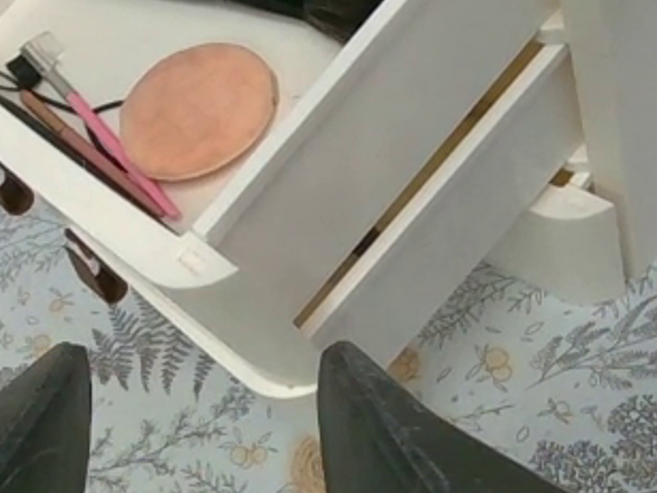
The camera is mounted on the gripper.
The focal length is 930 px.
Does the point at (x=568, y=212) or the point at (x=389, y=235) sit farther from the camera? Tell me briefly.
Looks like the point at (x=568, y=212).

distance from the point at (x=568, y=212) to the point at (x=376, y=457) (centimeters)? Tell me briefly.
Estimated: 29.1 centimeters.

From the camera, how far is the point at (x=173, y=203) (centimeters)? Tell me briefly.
31.9 centimeters, roughly.

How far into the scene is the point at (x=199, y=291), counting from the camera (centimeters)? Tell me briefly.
Somewhere near 22.9 centimeters.

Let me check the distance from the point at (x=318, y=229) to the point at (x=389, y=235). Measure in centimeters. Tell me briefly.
Best guess: 4.0 centimeters.

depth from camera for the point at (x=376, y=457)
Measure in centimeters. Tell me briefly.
9.8 centimeters, roughly.

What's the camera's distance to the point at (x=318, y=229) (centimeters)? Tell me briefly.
27.1 centimeters, roughly.

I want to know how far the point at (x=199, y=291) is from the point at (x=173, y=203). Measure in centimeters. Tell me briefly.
9.6 centimeters

